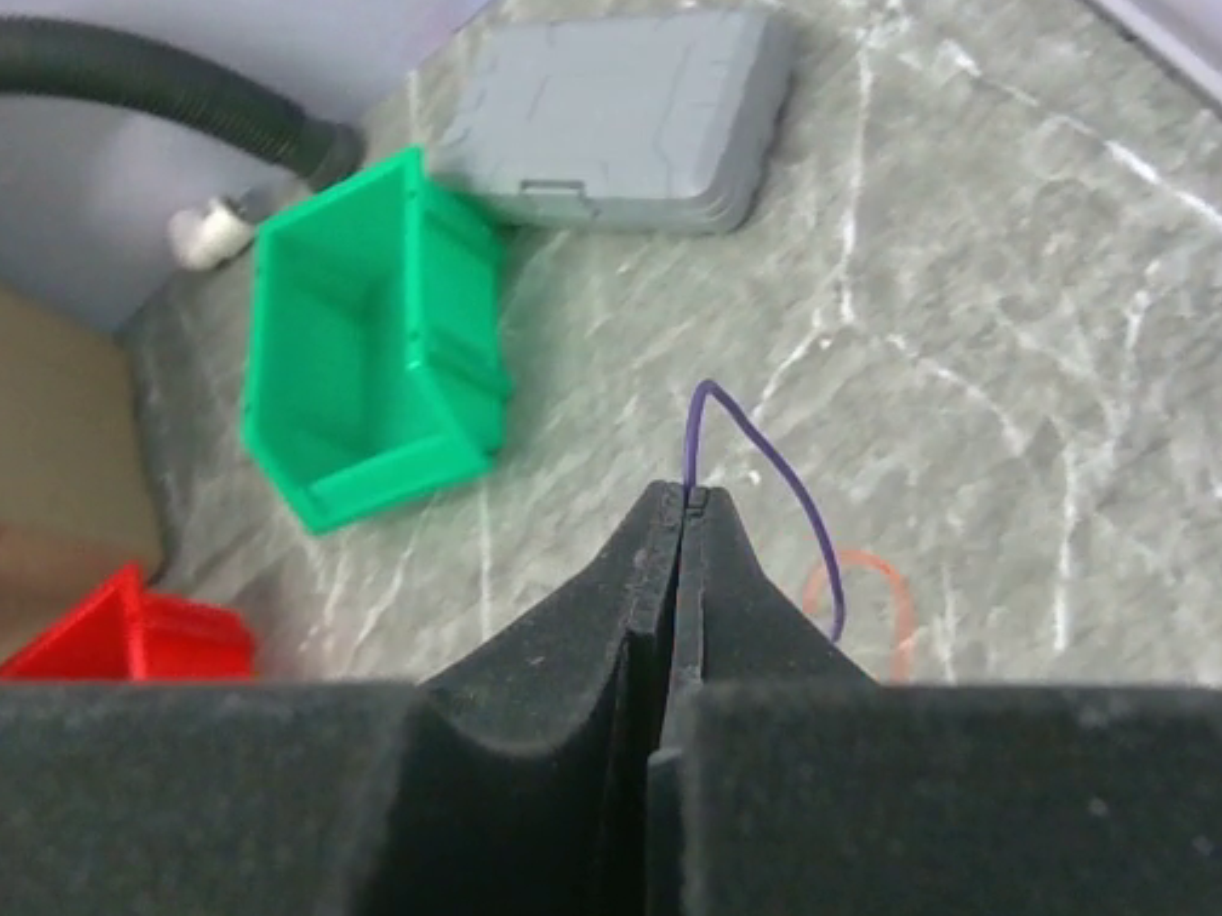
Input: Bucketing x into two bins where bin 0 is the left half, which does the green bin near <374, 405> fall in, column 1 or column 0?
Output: Column 0.
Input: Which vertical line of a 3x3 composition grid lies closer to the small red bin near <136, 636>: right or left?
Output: Left.
